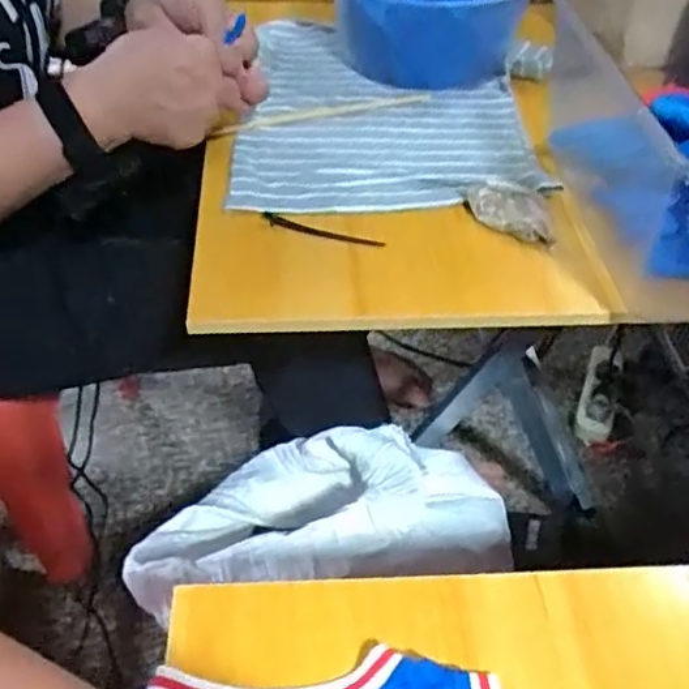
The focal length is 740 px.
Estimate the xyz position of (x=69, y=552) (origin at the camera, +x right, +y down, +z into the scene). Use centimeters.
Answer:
(-38.2, 28.9, 102.3)

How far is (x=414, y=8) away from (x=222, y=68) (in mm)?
262

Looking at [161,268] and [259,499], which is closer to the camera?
[161,268]

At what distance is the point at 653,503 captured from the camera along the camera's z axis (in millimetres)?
1158

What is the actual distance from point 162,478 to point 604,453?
691 millimetres

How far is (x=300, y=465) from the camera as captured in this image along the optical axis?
2.665 ft

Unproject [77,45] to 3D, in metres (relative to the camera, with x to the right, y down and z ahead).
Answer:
(-0.282, -0.316, 0.777)

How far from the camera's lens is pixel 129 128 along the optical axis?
58.3 cm

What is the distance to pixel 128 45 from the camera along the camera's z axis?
59.0cm

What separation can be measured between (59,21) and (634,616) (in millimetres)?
755

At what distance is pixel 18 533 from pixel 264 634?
0.703 meters

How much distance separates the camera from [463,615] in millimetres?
417

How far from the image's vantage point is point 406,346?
1.308m

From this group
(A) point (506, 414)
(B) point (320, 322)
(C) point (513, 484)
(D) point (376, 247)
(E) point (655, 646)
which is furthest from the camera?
(A) point (506, 414)

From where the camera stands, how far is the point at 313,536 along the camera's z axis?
64.9cm

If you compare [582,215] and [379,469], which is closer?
[582,215]

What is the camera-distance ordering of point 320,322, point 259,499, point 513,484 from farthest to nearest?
point 513,484
point 259,499
point 320,322

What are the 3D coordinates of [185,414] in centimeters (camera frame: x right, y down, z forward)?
(-25.2, 11.1, 116.8)

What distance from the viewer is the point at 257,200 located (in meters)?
0.636

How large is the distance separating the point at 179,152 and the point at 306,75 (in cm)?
28.3

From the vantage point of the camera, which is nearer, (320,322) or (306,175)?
(320,322)

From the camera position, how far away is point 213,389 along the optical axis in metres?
1.201

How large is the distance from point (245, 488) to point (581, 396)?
652mm
